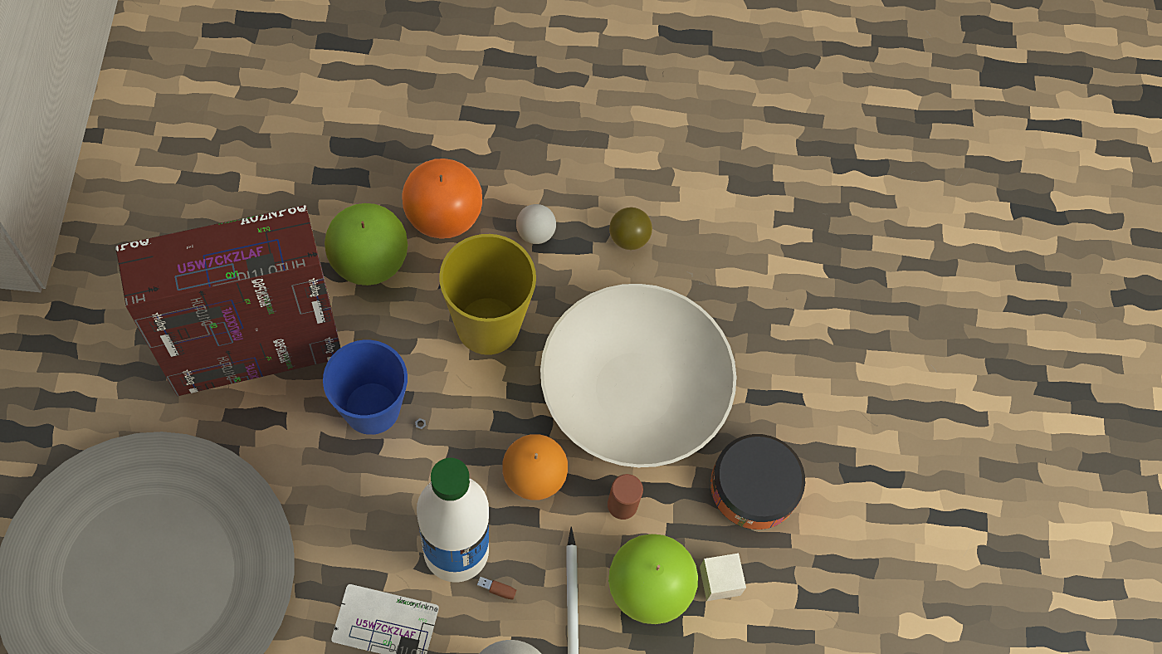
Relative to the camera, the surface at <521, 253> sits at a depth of 135cm.
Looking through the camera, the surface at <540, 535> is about 136cm away.
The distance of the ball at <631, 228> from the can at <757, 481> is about 28cm.
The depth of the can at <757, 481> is 136cm.
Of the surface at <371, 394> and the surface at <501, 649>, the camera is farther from the surface at <371, 394>.
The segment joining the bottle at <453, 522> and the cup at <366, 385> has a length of 26cm.
